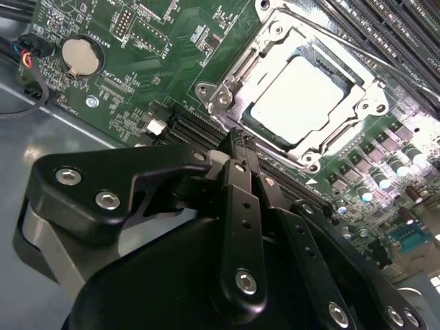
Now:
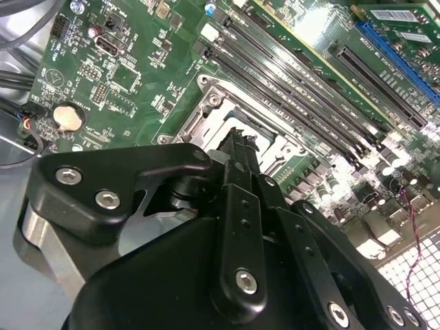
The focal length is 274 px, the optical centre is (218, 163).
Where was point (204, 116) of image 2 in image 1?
[261, 55]
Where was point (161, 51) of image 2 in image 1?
out of view
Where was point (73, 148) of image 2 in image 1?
[88, 101]
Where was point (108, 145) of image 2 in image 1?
[132, 97]
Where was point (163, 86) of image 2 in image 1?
[208, 12]
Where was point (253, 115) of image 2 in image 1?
[327, 54]
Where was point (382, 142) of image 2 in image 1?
out of view
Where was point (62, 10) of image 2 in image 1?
out of view
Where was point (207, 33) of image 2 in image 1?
out of view
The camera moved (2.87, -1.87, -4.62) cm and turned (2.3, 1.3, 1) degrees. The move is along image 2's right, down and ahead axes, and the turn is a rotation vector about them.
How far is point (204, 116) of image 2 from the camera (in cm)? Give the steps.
In image 1: (261, 55)
Lens distortion: small
With the camera's turn undone = (261, 55) rotated by (-2.3, -1.3, -1) degrees = (252, 67)
Disparity in y = 67 - 116 = -49 px
Pixels from centre = 67 - 163 = -96 px
Depth = (focal length × move down - pixels from centre × move ahead) / disparity = (274 × (-1.87) - (-96) × (-4.62)) / (-49) = (-512.38 - 443.52) / (-49) = -955.9 / (-49) = 19.5 cm
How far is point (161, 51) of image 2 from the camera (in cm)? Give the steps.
In image 1: out of view, so can't triangulate
Depth by eye ≈ 17.7 cm
